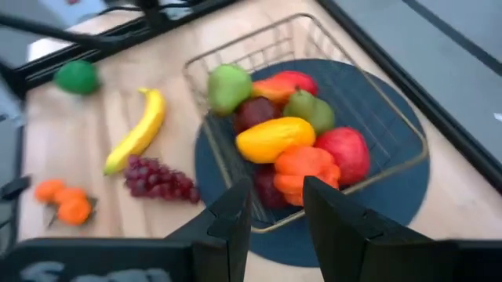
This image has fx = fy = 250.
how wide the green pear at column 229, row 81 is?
About 76 millimeters across.
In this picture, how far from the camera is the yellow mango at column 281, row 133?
327 millimeters from the camera.
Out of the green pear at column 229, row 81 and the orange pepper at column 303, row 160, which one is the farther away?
The green pear is further away.
